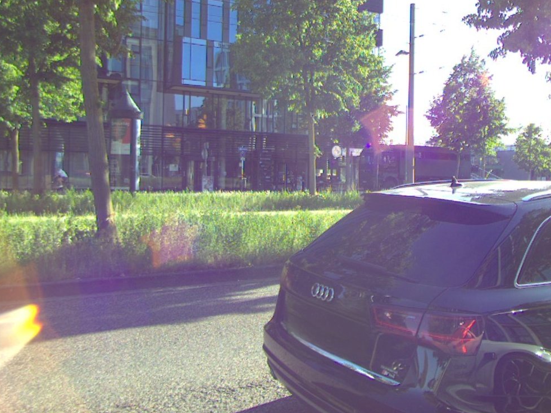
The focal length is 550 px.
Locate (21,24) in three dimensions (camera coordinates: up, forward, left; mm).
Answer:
(5255, 16793, 7575)

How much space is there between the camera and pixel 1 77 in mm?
24720

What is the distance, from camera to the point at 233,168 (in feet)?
176

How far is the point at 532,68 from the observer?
12.0m

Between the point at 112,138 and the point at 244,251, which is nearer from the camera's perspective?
the point at 244,251

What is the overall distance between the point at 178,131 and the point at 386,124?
22943 millimetres

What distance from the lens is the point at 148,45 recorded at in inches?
1817

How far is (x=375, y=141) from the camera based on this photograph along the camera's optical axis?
37416 mm

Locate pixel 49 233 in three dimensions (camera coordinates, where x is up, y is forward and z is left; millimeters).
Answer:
(-350, 7899, 3099)

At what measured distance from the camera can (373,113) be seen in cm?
3425

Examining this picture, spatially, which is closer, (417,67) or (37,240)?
(37,240)

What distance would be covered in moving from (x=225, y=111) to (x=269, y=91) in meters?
27.6

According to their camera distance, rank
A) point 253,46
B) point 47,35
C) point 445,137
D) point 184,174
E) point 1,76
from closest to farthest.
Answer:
point 47,35, point 253,46, point 1,76, point 445,137, point 184,174

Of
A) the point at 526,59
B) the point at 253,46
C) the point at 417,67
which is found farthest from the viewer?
the point at 417,67

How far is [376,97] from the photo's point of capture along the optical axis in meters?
35.3

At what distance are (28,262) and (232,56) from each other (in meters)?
15.5

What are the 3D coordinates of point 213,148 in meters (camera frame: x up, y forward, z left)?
(4.68, 46.59, 5.15)

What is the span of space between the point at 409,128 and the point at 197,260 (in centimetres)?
1885

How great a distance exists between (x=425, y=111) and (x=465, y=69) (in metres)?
4.26

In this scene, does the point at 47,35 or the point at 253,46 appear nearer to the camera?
the point at 47,35

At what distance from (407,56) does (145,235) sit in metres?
19.6

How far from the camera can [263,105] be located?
5038cm

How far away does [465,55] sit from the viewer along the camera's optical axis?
4075cm
